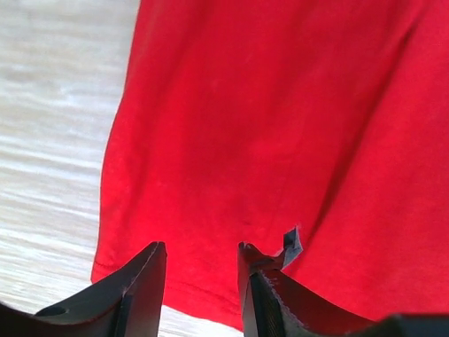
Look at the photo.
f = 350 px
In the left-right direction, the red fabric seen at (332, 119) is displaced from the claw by 66 millimetres to the right.
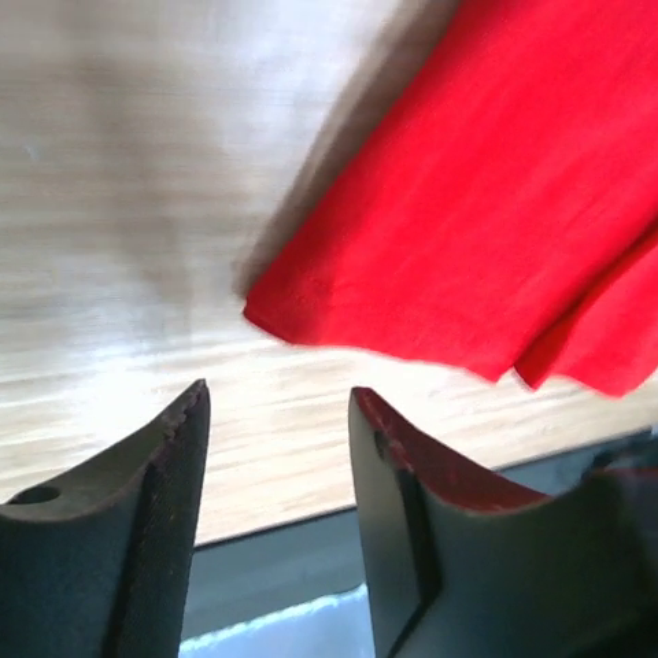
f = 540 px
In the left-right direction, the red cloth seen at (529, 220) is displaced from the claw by 81 millimetres to the right.
